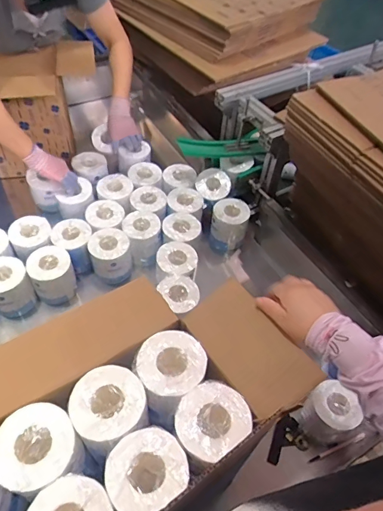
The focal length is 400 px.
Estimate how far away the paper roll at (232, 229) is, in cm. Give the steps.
Edges: (229, 197), (229, 253)
Real size ≈ 16.4 cm
Apparent size = 253 − 197 = 56 px
Depth = focal length × real size / apparent size = 400 × 16.4 / 56 = 117.1 cm
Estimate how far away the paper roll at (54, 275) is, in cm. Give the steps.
Edges: (41, 247), (66, 304)
Real size ≈ 15.4 cm
Apparent size = √((66 − 41)² + (304 − 247)²) = 62 px
Depth = focal length × real size / apparent size = 400 × 15.4 / 62 = 99.4 cm
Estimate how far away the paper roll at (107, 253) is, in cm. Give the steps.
Edges: (111, 228), (111, 285)
Real size ≈ 14.9 cm
Apparent size = 285 − 228 = 57 px
Depth = focal length × real size / apparent size = 400 × 14.9 / 57 = 104.6 cm
